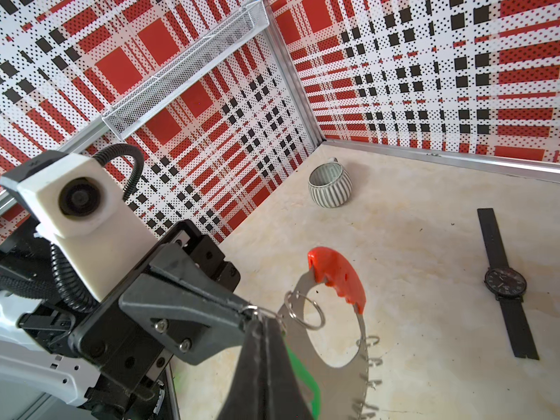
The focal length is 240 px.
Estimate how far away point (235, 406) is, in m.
0.060
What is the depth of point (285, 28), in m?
0.657
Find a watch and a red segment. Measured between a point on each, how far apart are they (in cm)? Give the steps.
Watch: at (504, 282), depth ≈ 32.1 cm
Red segment: at (117, 67), depth ≈ 54.7 cm
Difference across the image ≈ 77.9 cm
Depth difference = 54.7 - 32.1 = 22.6 cm
Distance = √(difference across the image² + depth difference²) = √(77.9² + 22.6²) = 81.1 cm
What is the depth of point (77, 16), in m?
0.492
